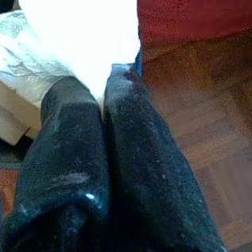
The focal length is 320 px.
- point (207, 79) camera range: 69 centimeters.
- depth reading for point (198, 59): 68 centimeters.
- viewer distance to point (207, 123): 69 centimeters.
- sensor-to-point (205, 158) distance: 68 centimeters.
- point (223, 48) range from camera: 69 centimeters.
- distance from camera to point (84, 48): 8 centimeters.
- point (171, 48) z distance from camera: 68 centimeters.
